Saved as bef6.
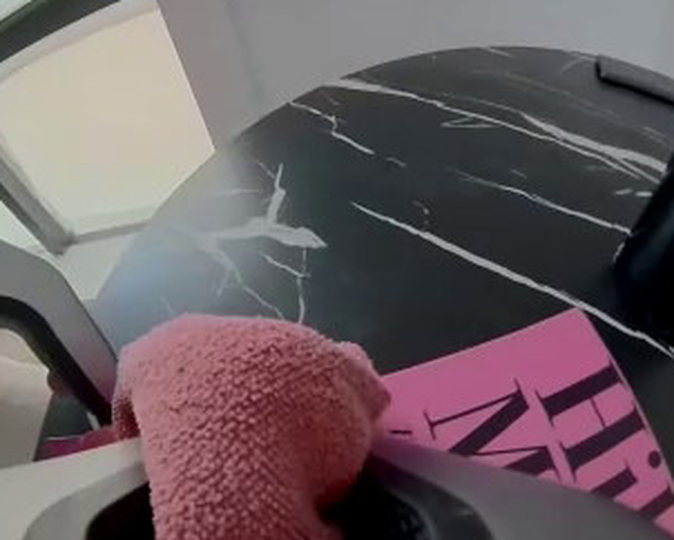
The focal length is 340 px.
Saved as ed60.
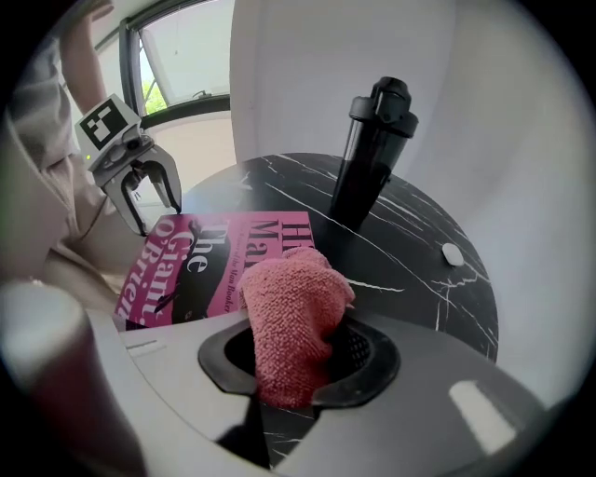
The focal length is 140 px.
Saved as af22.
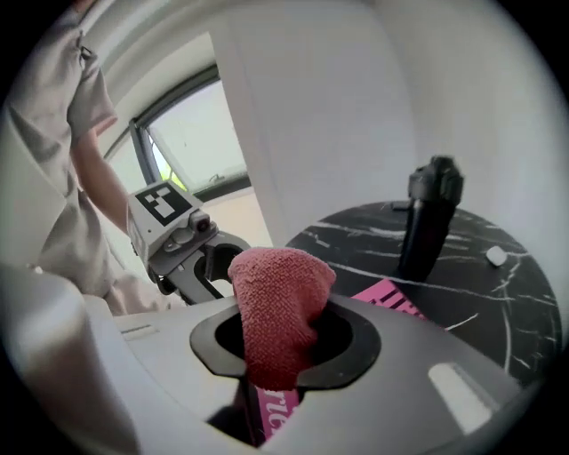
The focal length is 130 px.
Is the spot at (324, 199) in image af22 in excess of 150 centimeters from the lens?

No

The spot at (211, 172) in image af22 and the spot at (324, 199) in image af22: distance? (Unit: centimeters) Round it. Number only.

105

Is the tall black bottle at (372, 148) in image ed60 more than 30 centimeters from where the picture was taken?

No

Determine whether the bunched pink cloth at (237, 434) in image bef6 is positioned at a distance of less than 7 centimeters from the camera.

Yes

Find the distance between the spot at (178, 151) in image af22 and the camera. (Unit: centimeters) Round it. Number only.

94

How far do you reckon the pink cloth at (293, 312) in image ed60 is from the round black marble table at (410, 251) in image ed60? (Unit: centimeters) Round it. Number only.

26

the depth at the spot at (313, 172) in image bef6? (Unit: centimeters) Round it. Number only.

26

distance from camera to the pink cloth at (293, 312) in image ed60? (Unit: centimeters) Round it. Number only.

5

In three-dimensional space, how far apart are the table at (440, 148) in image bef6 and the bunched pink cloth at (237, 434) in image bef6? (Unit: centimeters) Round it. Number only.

26

